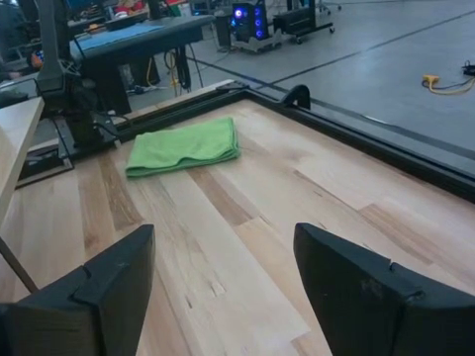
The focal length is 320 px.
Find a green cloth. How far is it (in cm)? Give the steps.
Location: (196, 144)
Edge pixels: (129, 158), (235, 137)
Span in the image = sqrt((235 - 129)**2 + (158 - 137)**2) = 108 px
True span ~ 18.9 cm
Depth = focal length * true span / span in the image = 320 * 18.9 / 108 = 56.0 cm
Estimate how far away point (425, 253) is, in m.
0.296
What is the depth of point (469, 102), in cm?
217.7
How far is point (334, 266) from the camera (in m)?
0.081
